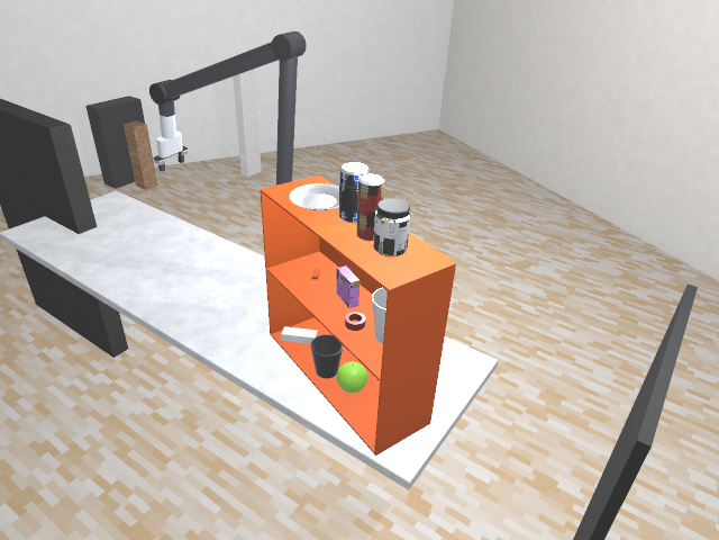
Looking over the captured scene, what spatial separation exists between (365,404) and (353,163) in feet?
2.00

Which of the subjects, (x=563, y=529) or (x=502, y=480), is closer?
(x=563, y=529)

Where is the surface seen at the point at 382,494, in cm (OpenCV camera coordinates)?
(8.1, 78.6, 187.1)

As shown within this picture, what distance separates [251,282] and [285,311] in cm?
29.4

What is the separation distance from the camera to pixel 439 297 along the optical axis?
3.600 ft

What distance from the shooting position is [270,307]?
1536mm

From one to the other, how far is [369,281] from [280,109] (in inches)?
20.99

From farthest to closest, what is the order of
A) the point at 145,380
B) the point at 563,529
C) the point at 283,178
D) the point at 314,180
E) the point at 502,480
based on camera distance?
1. the point at 145,380
2. the point at 502,480
3. the point at 563,529
4. the point at 283,178
5. the point at 314,180

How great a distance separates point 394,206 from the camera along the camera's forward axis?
1053 millimetres

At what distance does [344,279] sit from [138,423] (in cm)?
128.0

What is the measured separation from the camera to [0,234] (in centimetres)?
203.1

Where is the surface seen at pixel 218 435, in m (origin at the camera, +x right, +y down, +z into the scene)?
(-0.543, 0.639, 2.056)

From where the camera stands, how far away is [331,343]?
1.46 m

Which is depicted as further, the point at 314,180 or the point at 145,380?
the point at 145,380

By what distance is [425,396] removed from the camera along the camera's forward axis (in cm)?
125.2

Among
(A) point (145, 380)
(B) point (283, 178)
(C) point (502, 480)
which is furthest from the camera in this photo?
(A) point (145, 380)

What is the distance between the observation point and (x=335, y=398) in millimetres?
1381

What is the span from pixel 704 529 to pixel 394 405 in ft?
4.52

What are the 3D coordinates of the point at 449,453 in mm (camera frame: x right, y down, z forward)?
(343, 698, 2026)

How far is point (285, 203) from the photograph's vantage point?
127.9cm

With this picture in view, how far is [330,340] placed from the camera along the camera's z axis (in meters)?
1.46

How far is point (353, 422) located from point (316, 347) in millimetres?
236

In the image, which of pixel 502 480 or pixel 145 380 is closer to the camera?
pixel 502 480
